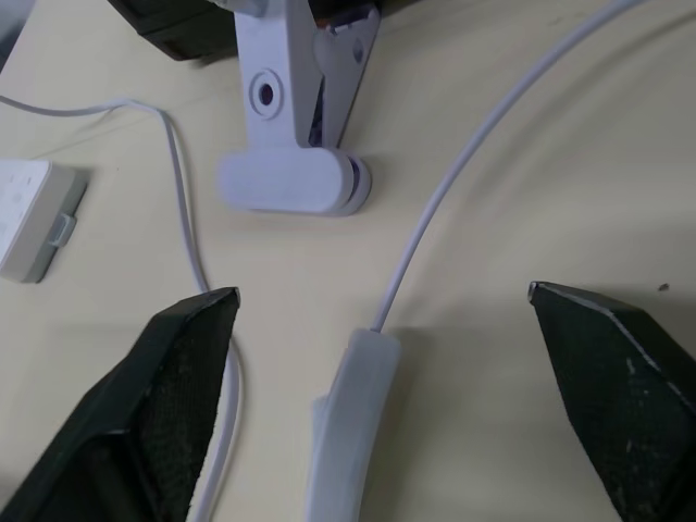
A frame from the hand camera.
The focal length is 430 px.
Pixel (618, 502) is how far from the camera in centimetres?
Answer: 7.0 centimeters
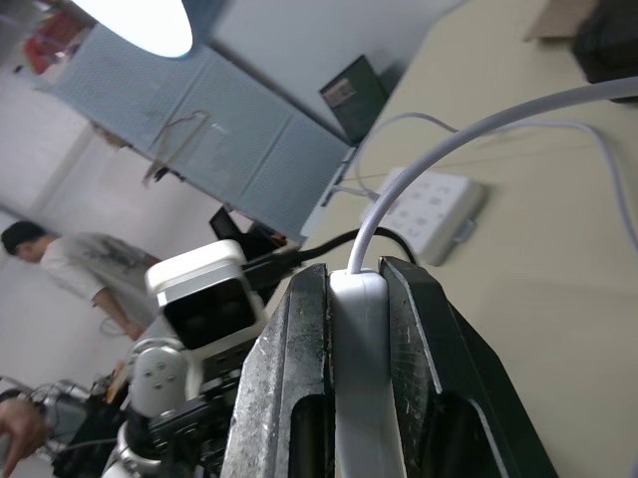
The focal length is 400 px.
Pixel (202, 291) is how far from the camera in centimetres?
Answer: 18.7 centimeters
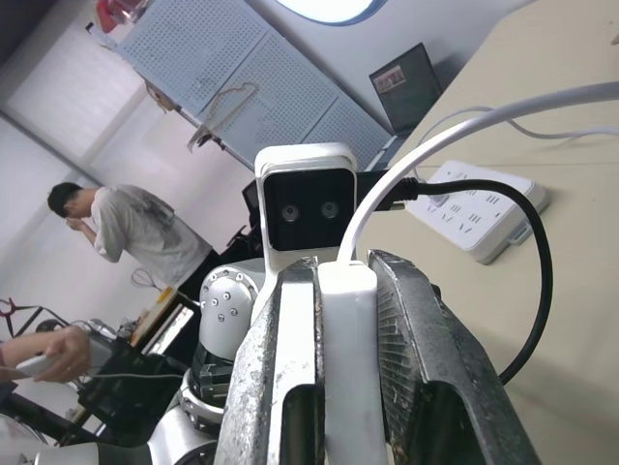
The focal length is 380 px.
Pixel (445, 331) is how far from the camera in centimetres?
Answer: 6.5 centimeters
